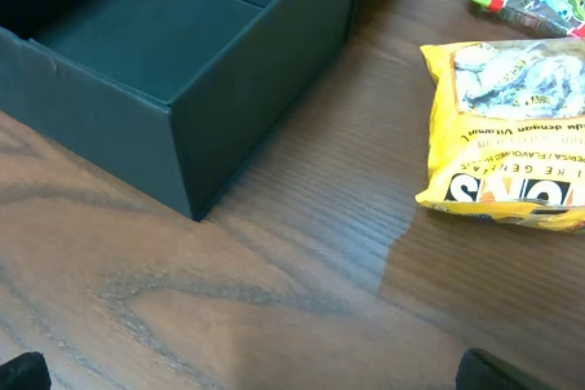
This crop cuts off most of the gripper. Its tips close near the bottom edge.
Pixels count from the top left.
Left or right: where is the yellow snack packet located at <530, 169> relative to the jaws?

right

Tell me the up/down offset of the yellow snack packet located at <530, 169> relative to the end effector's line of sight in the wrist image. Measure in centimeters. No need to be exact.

up: 2 cm

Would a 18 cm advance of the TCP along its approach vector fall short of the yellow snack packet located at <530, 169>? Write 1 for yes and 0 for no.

0

